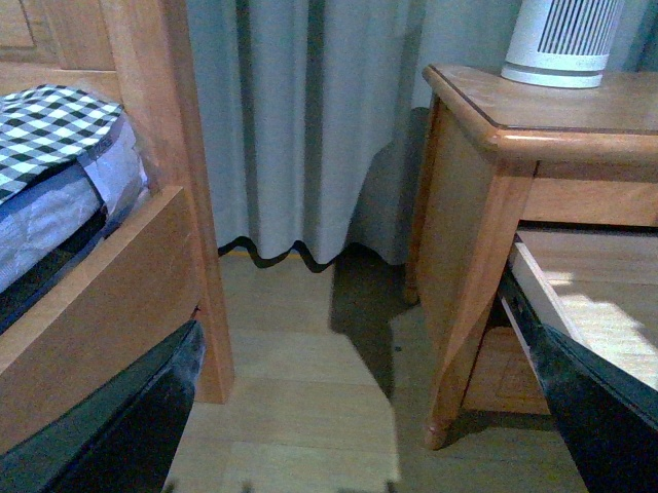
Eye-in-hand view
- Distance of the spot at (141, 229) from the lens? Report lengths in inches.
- 15.1in.
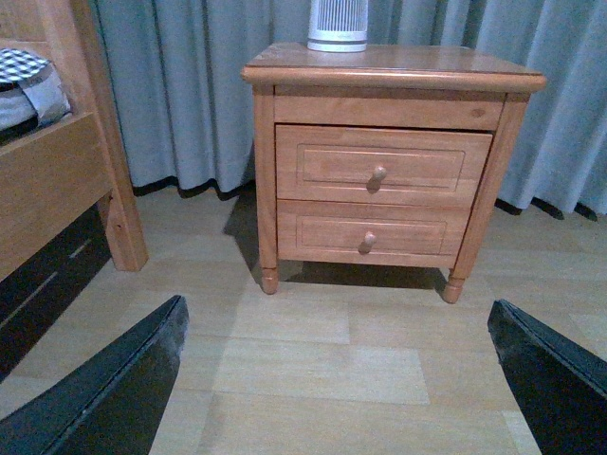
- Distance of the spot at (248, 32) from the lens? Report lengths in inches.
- 37.3in.
